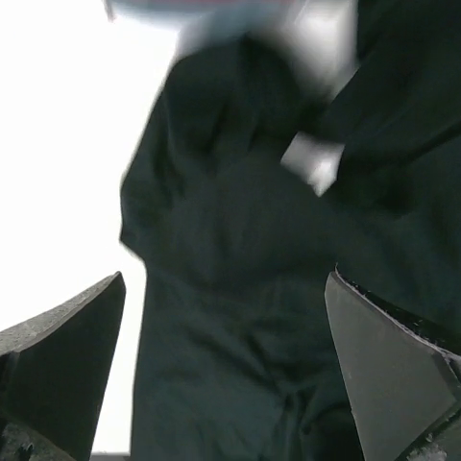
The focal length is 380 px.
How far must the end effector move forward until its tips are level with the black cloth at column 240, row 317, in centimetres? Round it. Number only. 6
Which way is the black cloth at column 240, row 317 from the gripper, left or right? right
